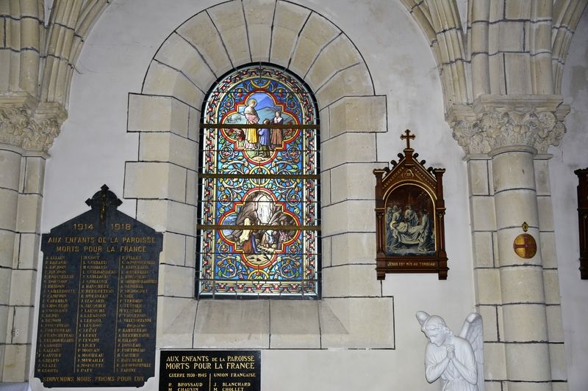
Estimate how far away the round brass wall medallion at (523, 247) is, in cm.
639.8
